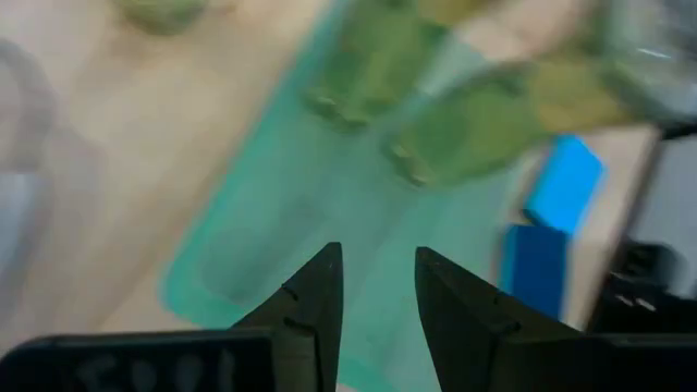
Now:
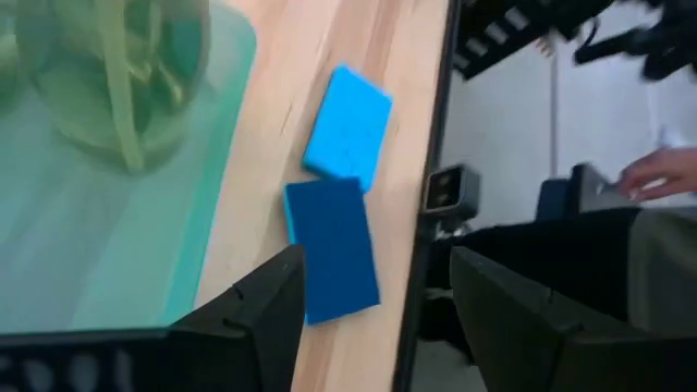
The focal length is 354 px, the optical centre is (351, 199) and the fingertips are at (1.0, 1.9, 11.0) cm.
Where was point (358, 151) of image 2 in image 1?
[569, 205]
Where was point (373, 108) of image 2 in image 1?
[588, 170]
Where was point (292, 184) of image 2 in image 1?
[517, 225]
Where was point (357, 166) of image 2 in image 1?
[565, 219]
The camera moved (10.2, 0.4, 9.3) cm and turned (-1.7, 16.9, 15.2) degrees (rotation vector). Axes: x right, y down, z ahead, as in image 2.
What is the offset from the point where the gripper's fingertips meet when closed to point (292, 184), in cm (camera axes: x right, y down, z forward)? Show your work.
Match in image 1: (517, 225)
Lens distortion: small
Corrected for the turn = (517, 225) rotated by (1.7, -16.9, -15.2) degrees = (403, 185)
Disparity in x = 403 - 292 = 111 px
Pixels from centre = 403 - 351 = 52 px
Depth = (focal length * move right - pixels from centre * move ahead) / disparity = (354 * 10.2 - 52 * 9.3) / 111 = (3610.8 - 483.6) / 111 = 3127.2 / 111 = 28.2 cm
Right of the camera = (x - centre x) * depth / focal length = (292 - 351) * 28.2 / 354 = -4.7 cm
Down from the camera = (y - centre y) * depth / focal length = (184 - 199) * 28.2 / 354 = -1.2 cm
From the fingertips = (right, down, depth) - fingertips = (-4.7, -1.2, 28.2) - (1.0, 1.9, 11.0) = (-5.7, -3.1, 17.2) cm
Between the fingers? no
